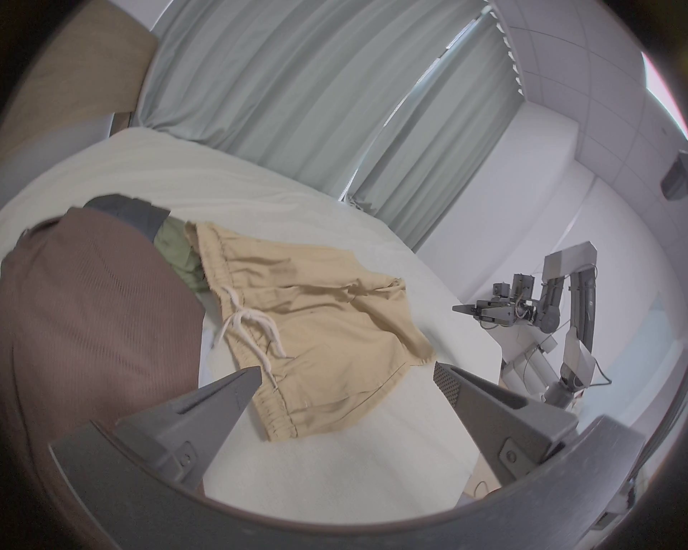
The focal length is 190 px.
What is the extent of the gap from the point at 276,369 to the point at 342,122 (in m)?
1.32

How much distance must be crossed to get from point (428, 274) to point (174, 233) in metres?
1.20

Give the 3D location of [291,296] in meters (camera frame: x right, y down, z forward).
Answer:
(-0.071, 0.028, 0.245)

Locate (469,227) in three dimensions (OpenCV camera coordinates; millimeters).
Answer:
(1472, -557, 1881)

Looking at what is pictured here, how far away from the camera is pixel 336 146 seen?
1080 millimetres

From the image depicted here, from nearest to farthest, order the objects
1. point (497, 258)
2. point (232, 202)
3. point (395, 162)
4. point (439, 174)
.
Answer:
point (232, 202) < point (395, 162) < point (439, 174) < point (497, 258)

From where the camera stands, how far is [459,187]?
5.954 feet

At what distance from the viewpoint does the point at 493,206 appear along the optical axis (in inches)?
66.72

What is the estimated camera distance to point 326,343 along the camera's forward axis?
10.80 inches

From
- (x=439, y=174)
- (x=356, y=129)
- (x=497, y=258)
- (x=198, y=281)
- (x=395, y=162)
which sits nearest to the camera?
(x=198, y=281)

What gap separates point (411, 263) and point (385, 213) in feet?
2.82

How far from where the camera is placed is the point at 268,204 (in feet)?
1.81

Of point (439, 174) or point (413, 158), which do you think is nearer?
point (413, 158)

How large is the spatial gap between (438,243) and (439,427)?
2.21 m

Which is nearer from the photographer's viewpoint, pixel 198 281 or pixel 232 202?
pixel 198 281

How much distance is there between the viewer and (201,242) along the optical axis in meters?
0.20

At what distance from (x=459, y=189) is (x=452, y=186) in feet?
0.50

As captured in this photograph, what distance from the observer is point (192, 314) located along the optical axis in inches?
6.65

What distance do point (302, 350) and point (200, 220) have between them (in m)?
0.32

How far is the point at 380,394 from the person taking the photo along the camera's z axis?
24.6 centimetres

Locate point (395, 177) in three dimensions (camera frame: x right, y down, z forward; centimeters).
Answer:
(42.9, -82.6, 141.8)

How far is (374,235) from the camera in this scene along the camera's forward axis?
107.2 centimetres
